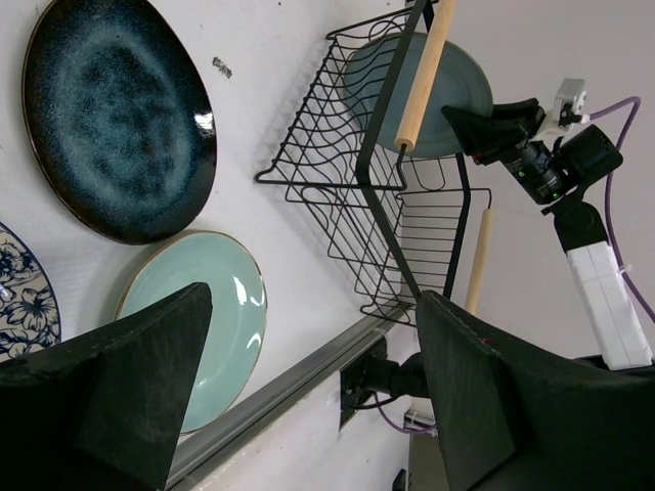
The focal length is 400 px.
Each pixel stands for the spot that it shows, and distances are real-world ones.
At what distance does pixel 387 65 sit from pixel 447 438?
552 millimetres

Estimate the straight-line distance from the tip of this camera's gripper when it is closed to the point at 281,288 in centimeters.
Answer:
40.0

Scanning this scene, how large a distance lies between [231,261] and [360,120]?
0.35 m

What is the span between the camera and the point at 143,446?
0.10 metres

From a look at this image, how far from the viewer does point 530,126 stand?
0.52 meters

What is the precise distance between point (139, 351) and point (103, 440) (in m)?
0.02

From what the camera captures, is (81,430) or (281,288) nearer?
(81,430)

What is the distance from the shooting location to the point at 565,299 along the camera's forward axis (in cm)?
84.6

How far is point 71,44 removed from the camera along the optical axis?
0.28 m

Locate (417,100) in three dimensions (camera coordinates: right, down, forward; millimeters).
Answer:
(83, -139, 374)

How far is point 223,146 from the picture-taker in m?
0.43

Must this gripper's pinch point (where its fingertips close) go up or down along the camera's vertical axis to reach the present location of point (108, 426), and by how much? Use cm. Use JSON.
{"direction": "down", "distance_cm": 2.0}

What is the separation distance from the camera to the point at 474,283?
28.58 inches

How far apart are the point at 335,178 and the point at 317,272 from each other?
0.497ft

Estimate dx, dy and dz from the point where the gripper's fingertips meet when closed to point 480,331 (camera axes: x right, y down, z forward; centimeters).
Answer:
(4.3, 0.3, -5.3)

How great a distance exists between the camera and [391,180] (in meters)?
0.81

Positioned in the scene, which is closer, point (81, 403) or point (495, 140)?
point (81, 403)

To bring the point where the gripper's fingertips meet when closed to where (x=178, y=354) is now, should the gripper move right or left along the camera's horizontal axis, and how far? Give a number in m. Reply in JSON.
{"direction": "left", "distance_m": 0.038}

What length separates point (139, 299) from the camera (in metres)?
0.34

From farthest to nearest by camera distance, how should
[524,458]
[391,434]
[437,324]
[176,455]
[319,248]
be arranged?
1. [391,434]
2. [319,248]
3. [176,455]
4. [437,324]
5. [524,458]

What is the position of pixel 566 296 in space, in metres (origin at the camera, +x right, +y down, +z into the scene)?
(0.505, 0.099, 0.844)

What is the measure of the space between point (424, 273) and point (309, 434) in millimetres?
407

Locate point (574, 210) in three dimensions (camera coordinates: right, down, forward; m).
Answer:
(0.340, -0.054, 0.549)

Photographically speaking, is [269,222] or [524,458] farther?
[269,222]

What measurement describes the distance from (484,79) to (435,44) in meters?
0.17

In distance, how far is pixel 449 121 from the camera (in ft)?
1.91

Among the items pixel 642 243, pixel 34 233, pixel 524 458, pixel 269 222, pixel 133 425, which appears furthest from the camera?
pixel 642 243
